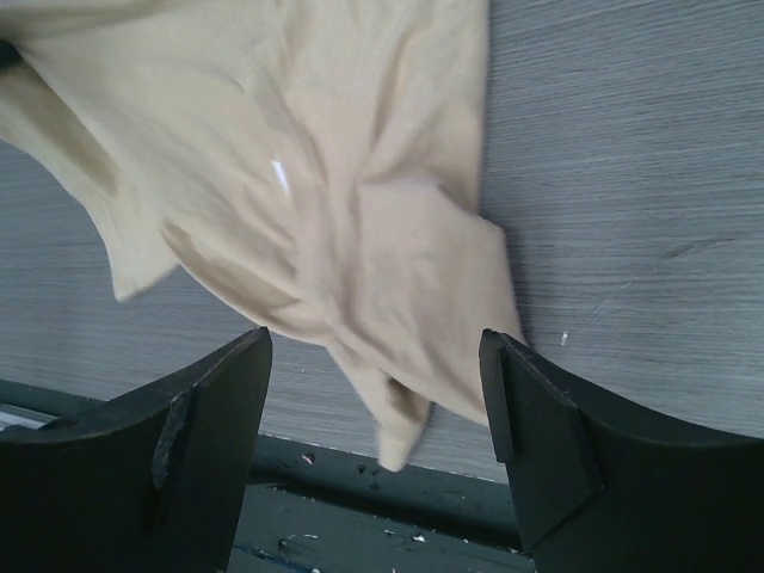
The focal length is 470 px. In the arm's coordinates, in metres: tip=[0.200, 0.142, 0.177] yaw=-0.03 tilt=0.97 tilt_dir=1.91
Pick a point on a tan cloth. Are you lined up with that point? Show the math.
Tan cloth: pixel (282, 148)
Going straight down, the gripper lands at: (493, 318)
Error right in the image ≈ -0.160 m
Error up in the image ≈ 0.123 m
Image right, in the arm's axes = (cos(yaw), sin(yaw)) = (cos(-0.03), sin(-0.03)) = (1.000, -0.030)
Image up, in the arm's axes = (-sin(yaw), cos(yaw)) = (0.030, 1.000)
Move = error right · image right + error up · image up = -0.160 · (1.000, -0.030) + 0.123 · (0.030, 1.000) = (-0.156, 0.128) m
Target = tip + move = (0.200, 0.142) + (-0.156, 0.128) = (0.044, 0.270) m
Distance to move = √((-0.156)² + 0.128²) = 0.202 m
Lined up (within 0.02 m)? 0.202 ≥ 0.02, so no
